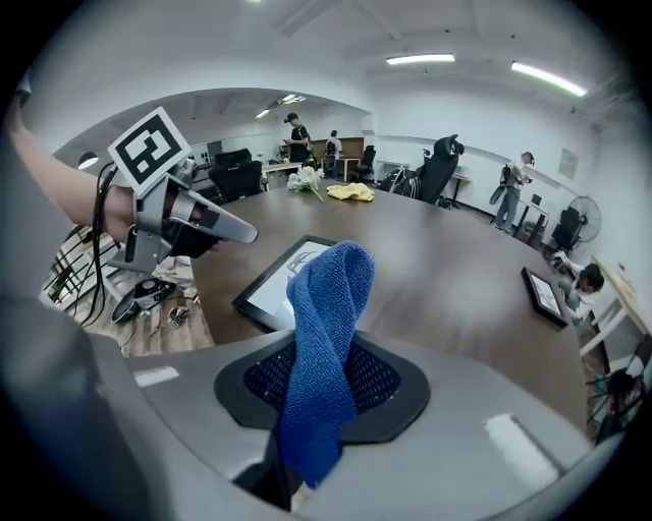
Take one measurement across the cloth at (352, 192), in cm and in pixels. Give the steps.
Physical size ≈ 18.5 cm
Endpoints: (327, 192), (373, 192)
Size in pixels = 373 - 327 = 46 px
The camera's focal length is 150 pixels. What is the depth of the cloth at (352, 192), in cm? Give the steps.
Distance from the camera = focal length · physical size / size in pixels = 150 · 18.5 / 46 = 60.3 cm
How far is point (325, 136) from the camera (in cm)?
443.7
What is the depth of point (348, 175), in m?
4.686
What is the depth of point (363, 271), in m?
0.105
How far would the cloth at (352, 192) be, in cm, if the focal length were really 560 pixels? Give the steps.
Distance from the camera = focal length · physical size / size in pixels = 560 · 18.5 / 46 = 225.2 cm
